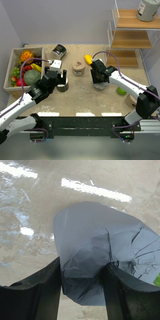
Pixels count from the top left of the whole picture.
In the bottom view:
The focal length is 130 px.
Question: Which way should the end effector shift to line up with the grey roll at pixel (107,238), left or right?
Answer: right

